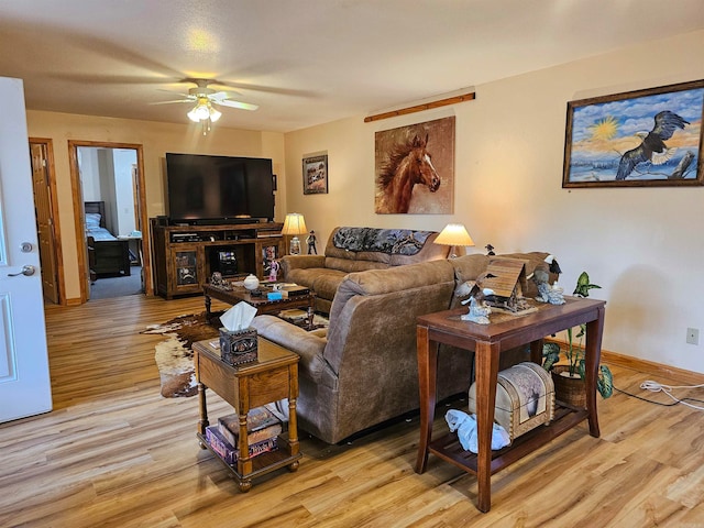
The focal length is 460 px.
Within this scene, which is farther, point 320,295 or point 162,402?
point 320,295

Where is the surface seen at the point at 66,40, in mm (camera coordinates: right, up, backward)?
(-1965, 1541, -3168)

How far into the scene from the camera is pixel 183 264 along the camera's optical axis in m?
6.30

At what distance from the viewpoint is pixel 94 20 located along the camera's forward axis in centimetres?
284

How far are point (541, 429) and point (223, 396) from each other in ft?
5.17

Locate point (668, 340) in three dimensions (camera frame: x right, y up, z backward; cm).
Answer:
(233, -56, -339)

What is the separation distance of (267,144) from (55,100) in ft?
10.2

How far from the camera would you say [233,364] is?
6.56ft

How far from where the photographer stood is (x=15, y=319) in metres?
2.78

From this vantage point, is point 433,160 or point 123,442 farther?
point 433,160

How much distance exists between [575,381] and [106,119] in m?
6.26

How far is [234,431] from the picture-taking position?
2160 mm

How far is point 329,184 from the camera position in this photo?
22.0 ft

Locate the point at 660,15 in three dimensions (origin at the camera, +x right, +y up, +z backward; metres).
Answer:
(1.90, 1.53, -2.84)

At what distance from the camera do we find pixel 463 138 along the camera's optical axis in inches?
187

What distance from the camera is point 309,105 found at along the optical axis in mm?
5426

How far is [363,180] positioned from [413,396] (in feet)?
13.1

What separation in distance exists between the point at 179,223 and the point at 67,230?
1369 mm

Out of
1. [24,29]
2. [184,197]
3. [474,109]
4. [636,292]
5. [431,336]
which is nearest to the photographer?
[431,336]

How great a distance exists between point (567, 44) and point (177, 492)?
3.76m

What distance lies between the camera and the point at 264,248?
695 centimetres

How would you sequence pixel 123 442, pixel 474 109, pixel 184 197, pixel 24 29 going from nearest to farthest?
pixel 123 442, pixel 24 29, pixel 474 109, pixel 184 197

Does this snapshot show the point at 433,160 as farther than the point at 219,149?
No
